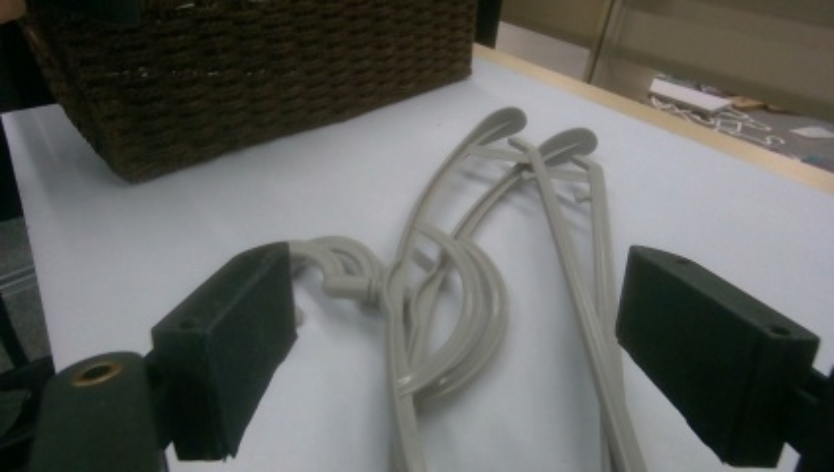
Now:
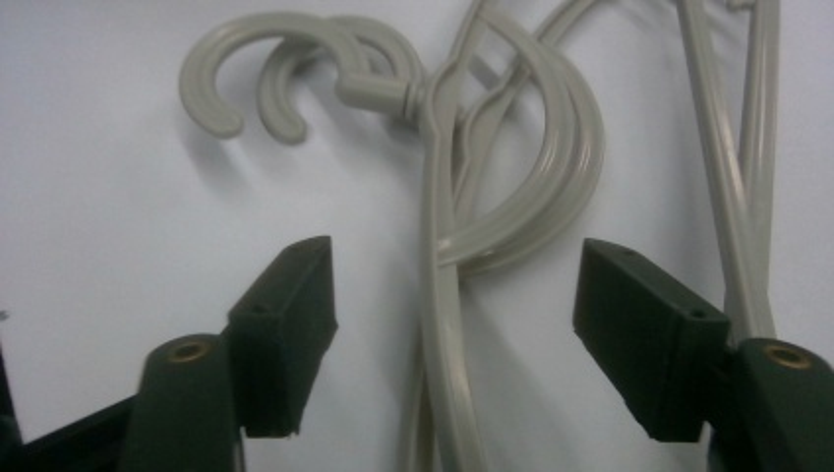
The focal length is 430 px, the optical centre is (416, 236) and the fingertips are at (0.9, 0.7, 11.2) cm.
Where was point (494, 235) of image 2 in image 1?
[439, 366]
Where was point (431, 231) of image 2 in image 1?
[392, 374]
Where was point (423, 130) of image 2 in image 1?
[382, 308]
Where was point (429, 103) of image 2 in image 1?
[385, 289]
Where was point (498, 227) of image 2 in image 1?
[440, 364]
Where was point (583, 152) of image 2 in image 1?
[494, 304]
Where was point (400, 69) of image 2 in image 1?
[364, 268]
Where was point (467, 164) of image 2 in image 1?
[415, 326]
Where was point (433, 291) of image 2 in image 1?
[397, 414]
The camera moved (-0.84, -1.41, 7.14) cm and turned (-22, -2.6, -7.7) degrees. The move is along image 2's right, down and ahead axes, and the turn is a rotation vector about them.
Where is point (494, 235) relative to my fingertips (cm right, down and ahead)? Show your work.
Same point in image 1: (439, 366)
Lens distortion: small
Corrected for the turn = (439, 366) rotated by (22, 2.6, 7.7) degrees = (451, 201)
Shift in x = 451 - 494 = -43 px
Pixels from centre = 451 - 416 = 35 px
Depth = (focal length * move right - pixels from centre * move ahead) / shift = (430 * (-0.84) - 35 * 7.14) / (-43) = (-361.2 - 249.9) / (-43) = -611.1 / (-43) = 14.2 cm
Right of the camera = (x - centre x) * depth / focal length = (494 - 416) * 14.2 / 430 = 2.6 cm
Down from the camera = (y - centre y) * depth / focal length = (235 - 236) * 14.2 / 430 = 0.0 cm
Offset = (right, down, depth) - fingertips = (2.6, 0.0, 14.2) - (0.9, 0.7, 11.2) = (1.7, -0.7, 3.0) cm
If I closed now, would that point be between the fingertips? no
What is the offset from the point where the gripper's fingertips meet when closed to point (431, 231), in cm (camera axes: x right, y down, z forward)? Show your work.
Same point in image 1: (392, 374)
Lens distortion: small
Corrected for the turn = (392, 374) rotated by (22, 2.6, 7.7) degrees = (406, 202)
Shift in y = 202 - 231 = -29 px
Pixels from centre = 202 - 236 = -34 px
Depth = (focal length * move down - pixels from centre * move ahead) / shift = (430 * (-1.41) - (-34) * 7.14) / (-29) = (-606.3 - (-242.76)) / (-29) = -363.54 / (-29) = 12.5 cm
Right of the camera = (x - centre x) * depth / focal length = (431 - 416) * 12.5 / 430 = 0.4 cm
Down from the camera = (y - centre y) * depth / focal length = (231 - 236) * 12.5 / 430 = -0.1 cm
Offset = (right, down, depth) - fingertips = (0.4, -0.1, 12.5) - (0.9, 0.7, 11.2) = (-0.5, -0.8, 1.3) cm
If I closed now, would that point be between the fingertips? maybe
